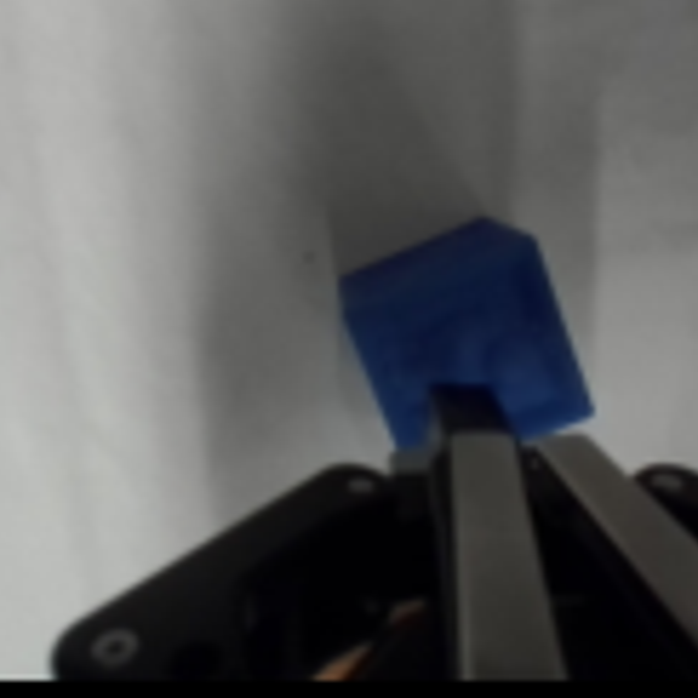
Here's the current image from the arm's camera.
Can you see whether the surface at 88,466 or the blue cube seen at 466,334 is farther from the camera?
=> the surface at 88,466
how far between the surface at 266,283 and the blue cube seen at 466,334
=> 7.7 cm
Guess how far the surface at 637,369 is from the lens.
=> 24.3 cm
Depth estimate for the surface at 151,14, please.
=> 21.0 cm
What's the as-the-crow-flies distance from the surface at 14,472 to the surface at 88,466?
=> 2.7 cm
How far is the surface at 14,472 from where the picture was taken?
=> 24.4 cm
